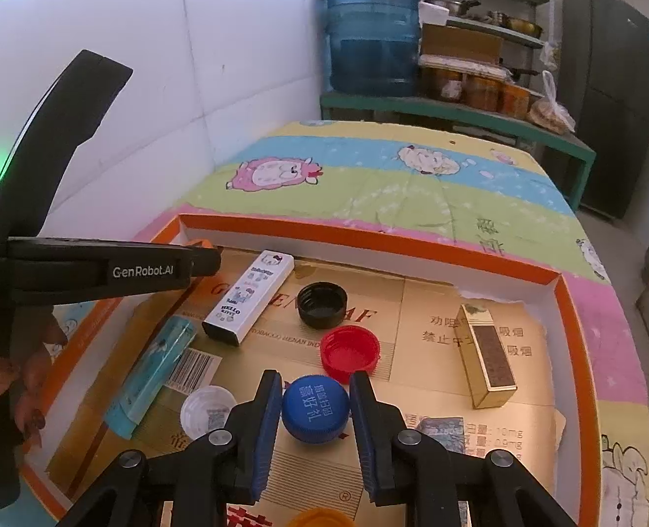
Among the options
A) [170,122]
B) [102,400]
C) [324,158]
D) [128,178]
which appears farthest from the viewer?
[324,158]

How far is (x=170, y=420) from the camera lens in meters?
0.13

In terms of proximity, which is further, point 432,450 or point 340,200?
point 340,200

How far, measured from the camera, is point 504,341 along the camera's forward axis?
161mm

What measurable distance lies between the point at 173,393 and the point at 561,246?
35.6 cm

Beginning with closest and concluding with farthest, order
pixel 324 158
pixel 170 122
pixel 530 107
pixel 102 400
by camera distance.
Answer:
pixel 102 400
pixel 170 122
pixel 324 158
pixel 530 107

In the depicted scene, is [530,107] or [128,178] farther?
[530,107]

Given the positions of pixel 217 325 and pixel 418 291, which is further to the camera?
pixel 418 291

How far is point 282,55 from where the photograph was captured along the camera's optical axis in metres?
0.53

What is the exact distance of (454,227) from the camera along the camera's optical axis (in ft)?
0.86

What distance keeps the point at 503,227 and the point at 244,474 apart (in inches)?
11.68

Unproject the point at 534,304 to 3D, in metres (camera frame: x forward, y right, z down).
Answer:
(0.176, 0.148, 0.024)

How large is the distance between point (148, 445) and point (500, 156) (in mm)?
571

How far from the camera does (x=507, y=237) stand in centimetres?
25.2

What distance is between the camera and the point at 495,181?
1.142ft

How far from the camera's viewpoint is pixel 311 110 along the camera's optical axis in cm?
73.6

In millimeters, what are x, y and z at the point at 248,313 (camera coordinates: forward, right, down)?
(172, -44, 29)

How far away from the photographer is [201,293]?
0.677 feet

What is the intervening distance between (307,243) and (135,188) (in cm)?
22.2

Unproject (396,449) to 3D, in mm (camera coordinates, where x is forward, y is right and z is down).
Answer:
(67, 19, 48)

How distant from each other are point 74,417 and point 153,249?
0.14 meters

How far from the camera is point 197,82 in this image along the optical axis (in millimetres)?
338

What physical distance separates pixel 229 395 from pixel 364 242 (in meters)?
0.13
